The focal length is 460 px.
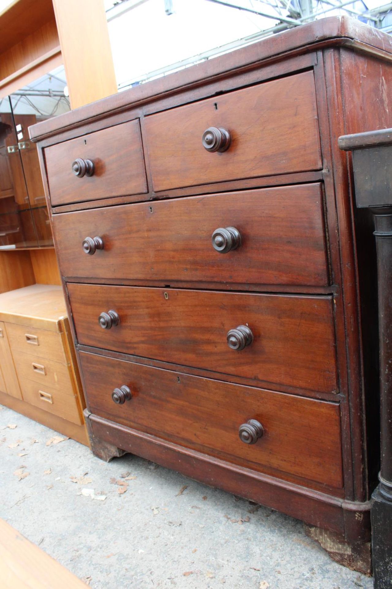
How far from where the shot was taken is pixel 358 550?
111cm

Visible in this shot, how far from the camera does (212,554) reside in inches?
49.8

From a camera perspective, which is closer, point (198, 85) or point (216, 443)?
point (198, 85)

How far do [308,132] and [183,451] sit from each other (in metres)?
1.00

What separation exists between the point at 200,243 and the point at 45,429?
4.71 feet

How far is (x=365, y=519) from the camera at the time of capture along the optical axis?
3.51 feet

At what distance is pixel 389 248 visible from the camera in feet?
3.04

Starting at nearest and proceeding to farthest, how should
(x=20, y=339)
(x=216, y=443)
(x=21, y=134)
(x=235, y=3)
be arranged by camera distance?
(x=216, y=443) → (x=20, y=339) → (x=21, y=134) → (x=235, y=3)

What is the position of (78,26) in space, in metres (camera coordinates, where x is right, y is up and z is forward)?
(-0.47, 1.07, 1.84)

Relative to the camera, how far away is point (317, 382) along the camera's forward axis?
1073mm

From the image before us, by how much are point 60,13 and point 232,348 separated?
1503 millimetres

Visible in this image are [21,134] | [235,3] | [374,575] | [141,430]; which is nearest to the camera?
[374,575]

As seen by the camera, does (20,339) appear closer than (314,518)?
No

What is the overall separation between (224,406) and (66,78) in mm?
1406

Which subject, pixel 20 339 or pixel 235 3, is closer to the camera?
pixel 20 339

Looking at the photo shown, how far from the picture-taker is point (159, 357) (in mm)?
1438

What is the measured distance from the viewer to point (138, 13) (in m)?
5.06

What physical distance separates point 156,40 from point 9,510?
5591mm

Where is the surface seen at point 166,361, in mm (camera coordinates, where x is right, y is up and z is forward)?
(-93, -208, 1423)

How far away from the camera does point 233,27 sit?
602 centimetres

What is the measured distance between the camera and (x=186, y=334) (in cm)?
133

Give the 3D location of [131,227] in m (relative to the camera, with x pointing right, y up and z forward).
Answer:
(-0.20, 0.20, 1.39)

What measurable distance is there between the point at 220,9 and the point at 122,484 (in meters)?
5.72
